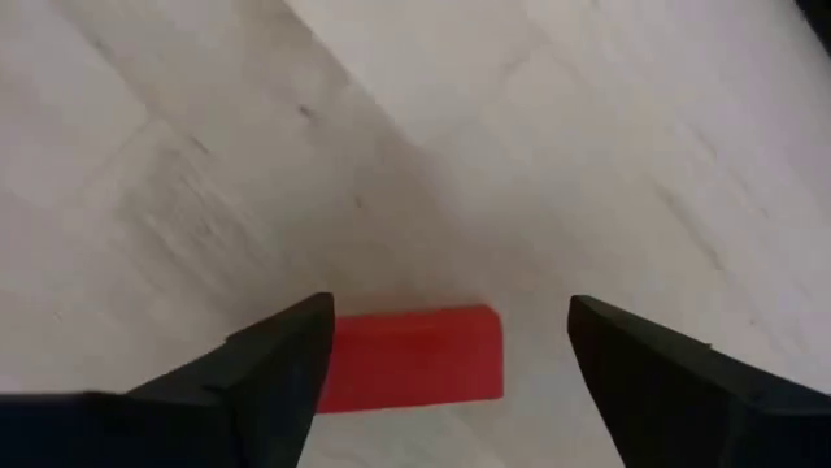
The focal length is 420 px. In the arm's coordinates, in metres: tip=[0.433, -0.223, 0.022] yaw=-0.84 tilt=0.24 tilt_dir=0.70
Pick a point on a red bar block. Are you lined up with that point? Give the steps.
Red bar block: pixel (413, 358)
Spot straight below the gripper: (450, 286)
Error right in the image ~ -0.013 m
Error up in the image ~ -0.017 m
Image right, in the arm's axes = (cos(yaw), sin(yaw)) = (cos(-0.84), sin(-0.84)) = (0.667, -0.745)
Image up, in the arm's axes = (-sin(yaw), cos(yaw)) = (0.745, 0.667)
Move = error right * image right + error up * image up = -0.013 * (0.667, -0.745) + (-0.017) * (0.745, 0.667) = (-0.021, -0.002) m
Target = tip + move = (0.433, -0.223) + (-0.021, -0.002) = (0.412, -0.225) m
Length of the move = sqrt((-0.021)**2 + (-0.002)**2) = 0.021 m
Lined up (within 0.02 m)? 0.021 >= 0.02, so no
